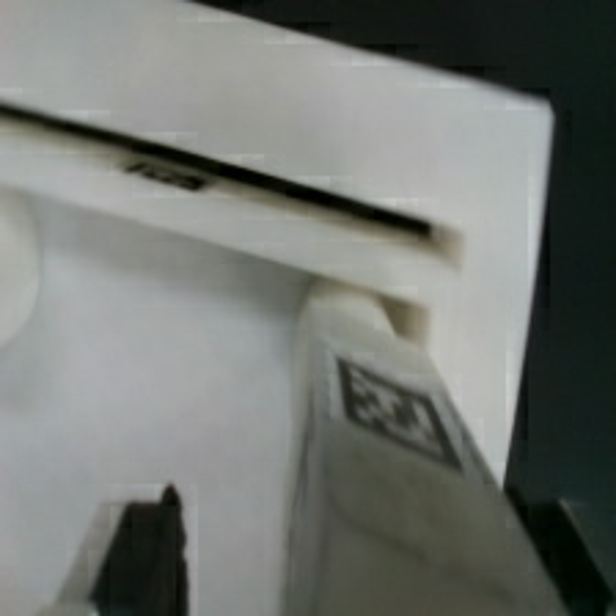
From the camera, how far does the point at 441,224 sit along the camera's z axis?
0.388 feet

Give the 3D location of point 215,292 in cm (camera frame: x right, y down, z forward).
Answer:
(-3.2, -0.2, 14.5)

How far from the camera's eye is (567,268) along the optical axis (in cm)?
14.9

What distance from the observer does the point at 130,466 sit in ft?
0.498

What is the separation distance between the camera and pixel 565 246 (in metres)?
0.148

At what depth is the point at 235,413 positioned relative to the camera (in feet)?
0.493

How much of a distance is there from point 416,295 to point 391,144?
24mm

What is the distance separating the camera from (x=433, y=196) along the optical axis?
11.7cm

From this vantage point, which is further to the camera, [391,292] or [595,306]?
[595,306]

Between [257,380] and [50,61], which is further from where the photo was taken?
[257,380]

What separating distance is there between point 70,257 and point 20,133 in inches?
1.20

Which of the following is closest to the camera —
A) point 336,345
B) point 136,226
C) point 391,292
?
point 336,345

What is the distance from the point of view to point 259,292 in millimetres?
145

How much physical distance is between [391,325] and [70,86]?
94 millimetres

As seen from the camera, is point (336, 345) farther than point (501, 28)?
No

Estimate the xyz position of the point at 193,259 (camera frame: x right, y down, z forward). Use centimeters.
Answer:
(-3.9, -0.8, 14.3)

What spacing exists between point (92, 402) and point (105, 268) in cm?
2.7

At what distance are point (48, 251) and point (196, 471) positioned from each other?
0.207ft

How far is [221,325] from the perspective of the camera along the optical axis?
0.146 m

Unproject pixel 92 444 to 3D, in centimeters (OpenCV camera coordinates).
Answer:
(-7.6, 2.7, 15.1)

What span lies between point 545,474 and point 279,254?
0.111 meters

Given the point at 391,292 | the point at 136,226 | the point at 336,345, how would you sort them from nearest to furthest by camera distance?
1. the point at 336,345
2. the point at 391,292
3. the point at 136,226

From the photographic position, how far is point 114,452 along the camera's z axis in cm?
15.1
